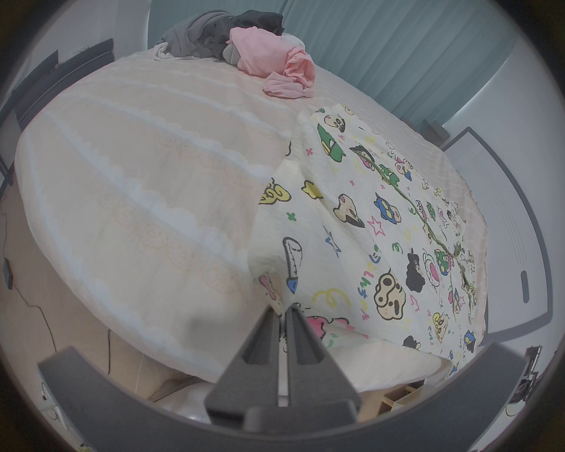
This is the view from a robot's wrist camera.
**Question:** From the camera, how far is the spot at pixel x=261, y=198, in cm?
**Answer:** 12.0 cm

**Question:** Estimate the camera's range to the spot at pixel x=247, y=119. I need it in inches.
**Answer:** 6.6 in

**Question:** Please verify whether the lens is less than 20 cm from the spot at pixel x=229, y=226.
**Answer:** yes

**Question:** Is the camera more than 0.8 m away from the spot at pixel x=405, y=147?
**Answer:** no

